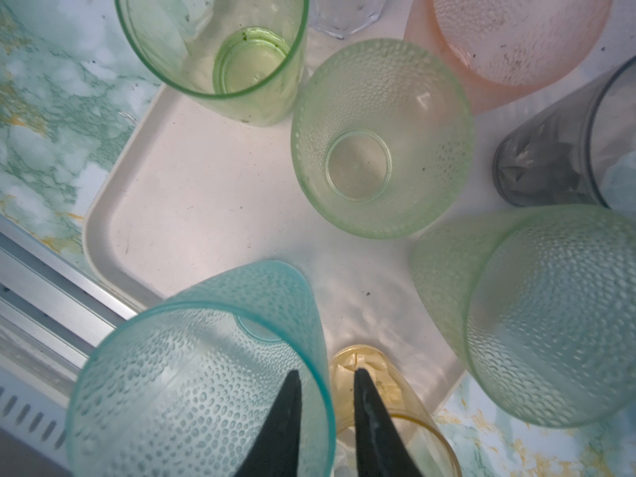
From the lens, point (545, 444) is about 20.8cm away.
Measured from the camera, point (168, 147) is 18.3cm away.
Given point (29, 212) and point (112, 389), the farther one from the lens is point (29, 212).
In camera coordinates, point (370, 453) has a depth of 6.5cm.
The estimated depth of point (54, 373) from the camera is 20.5cm.
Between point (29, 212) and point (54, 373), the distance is 11.0cm.
